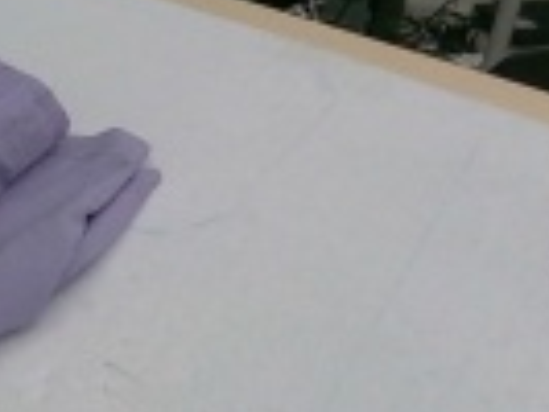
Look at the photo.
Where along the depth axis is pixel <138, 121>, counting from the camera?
40.8cm
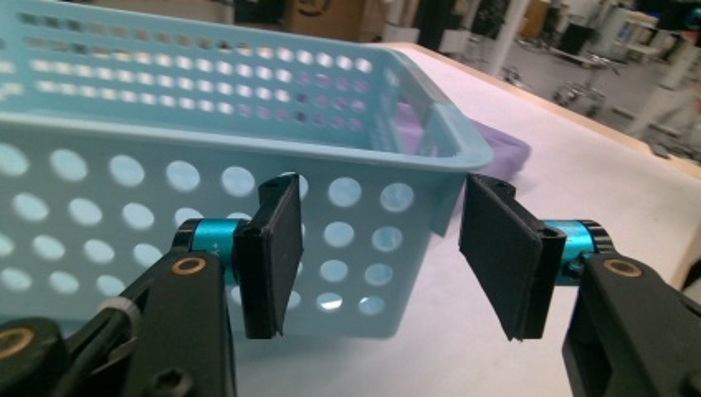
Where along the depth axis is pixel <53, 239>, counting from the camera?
12.7cm
